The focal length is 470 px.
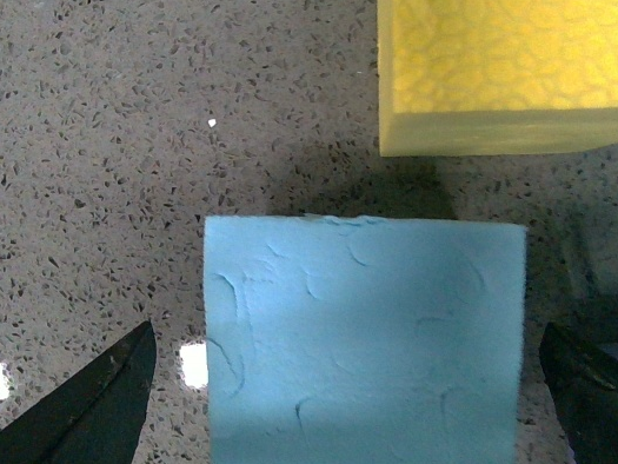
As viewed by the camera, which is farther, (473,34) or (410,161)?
(410,161)

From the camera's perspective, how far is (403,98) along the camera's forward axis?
0.246 feet

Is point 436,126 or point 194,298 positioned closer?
point 436,126

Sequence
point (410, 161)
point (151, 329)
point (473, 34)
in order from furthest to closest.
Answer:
point (410, 161), point (151, 329), point (473, 34)

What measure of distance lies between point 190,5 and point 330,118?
0.182ft

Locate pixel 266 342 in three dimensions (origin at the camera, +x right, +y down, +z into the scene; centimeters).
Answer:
(-0.8, 2.0, 8.5)

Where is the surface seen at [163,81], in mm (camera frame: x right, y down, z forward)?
(-45, -46, 142)

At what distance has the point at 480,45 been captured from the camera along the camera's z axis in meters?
0.071

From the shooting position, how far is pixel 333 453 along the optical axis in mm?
85

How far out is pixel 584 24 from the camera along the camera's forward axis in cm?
7.0

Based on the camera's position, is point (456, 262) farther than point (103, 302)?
No

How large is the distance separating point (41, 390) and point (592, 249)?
17.5 centimetres

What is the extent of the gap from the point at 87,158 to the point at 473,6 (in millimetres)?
122

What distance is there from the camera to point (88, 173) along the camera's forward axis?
0.480 feet

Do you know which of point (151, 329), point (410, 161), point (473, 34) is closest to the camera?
point (473, 34)

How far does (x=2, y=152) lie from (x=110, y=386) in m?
0.110

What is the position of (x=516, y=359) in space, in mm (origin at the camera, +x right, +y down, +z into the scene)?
(36, 22, 81)

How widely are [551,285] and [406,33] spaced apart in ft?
0.298

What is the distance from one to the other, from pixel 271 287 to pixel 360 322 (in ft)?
0.056

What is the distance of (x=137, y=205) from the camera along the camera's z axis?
0.476ft

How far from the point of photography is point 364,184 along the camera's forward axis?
0.450ft

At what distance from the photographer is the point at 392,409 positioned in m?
0.083

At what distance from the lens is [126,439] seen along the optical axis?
0.280 feet
